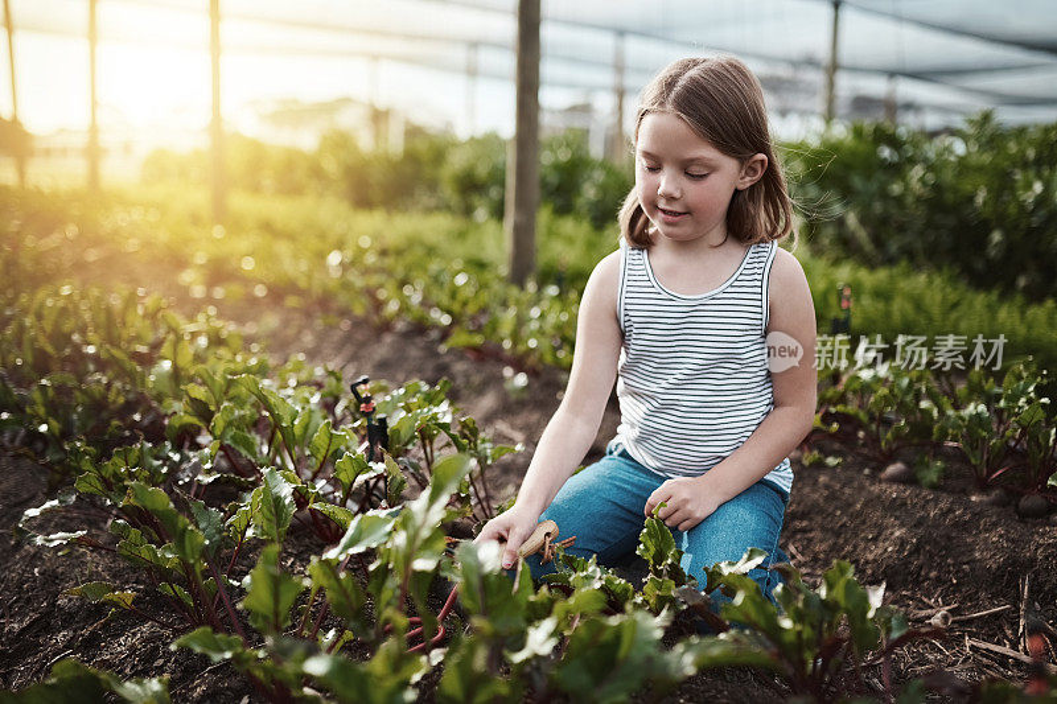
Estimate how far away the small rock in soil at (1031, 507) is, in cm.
220.5
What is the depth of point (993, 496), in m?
2.297
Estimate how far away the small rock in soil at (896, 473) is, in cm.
245.7
